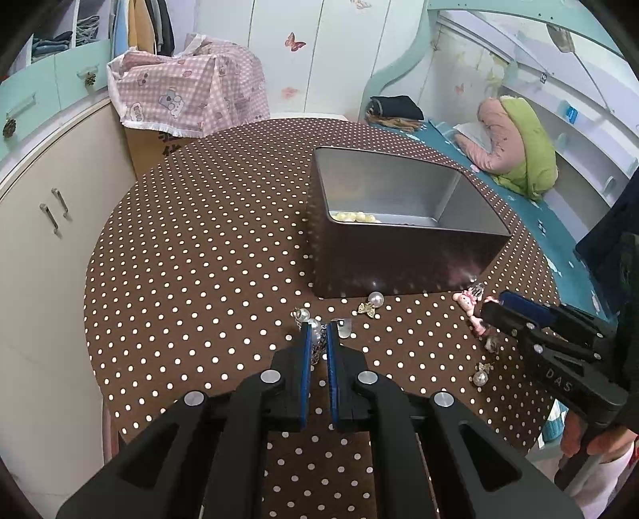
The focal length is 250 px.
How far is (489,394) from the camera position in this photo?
0.134 metres

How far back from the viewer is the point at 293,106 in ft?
4.536

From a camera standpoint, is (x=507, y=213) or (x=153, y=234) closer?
(x=153, y=234)

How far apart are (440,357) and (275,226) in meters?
0.172

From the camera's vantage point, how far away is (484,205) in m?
0.173

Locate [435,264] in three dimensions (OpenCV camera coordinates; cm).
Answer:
(8.0, -0.2, 15.8)

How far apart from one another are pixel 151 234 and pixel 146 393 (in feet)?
0.475

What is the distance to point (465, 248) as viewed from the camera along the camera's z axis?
0.483ft

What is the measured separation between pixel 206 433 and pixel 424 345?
0.492 feet

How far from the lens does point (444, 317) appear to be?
0.175m

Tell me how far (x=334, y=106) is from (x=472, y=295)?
1.678m

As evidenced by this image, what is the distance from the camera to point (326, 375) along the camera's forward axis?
0.140 m

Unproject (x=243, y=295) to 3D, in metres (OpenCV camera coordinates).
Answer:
(-0.054, 0.020, 0.167)

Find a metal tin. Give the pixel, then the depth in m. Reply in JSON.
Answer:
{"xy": [399, 255], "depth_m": 0.145}

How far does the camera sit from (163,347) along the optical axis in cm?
13.3

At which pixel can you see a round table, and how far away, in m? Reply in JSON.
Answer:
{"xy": [199, 248], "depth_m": 0.189}

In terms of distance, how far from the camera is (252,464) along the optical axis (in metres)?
0.042

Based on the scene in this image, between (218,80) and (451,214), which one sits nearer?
(451,214)

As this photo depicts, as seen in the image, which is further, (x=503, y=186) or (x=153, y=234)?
(x=503, y=186)

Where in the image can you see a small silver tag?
(344, 327)
